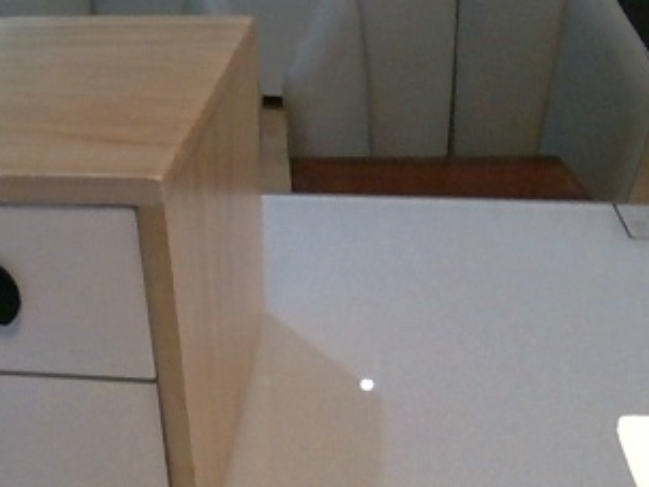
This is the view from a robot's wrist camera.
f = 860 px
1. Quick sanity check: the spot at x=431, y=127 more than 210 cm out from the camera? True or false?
False
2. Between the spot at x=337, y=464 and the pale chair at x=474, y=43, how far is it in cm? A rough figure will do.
That's roughly 86 cm.
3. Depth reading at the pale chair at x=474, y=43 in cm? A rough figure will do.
It's roughly 124 cm from the lens.
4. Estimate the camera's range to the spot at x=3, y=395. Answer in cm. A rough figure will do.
Depth: 37 cm.
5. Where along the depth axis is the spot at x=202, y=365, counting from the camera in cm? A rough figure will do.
About 40 cm from the camera.
